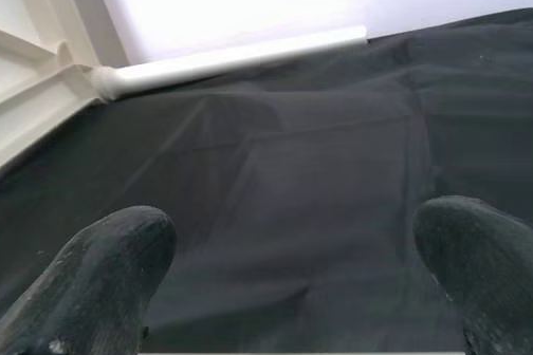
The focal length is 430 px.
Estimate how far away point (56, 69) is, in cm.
53.5
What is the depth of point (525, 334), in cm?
6.6
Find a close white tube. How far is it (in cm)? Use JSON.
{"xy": [113, 82], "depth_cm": 55.8}
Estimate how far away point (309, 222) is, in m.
0.21
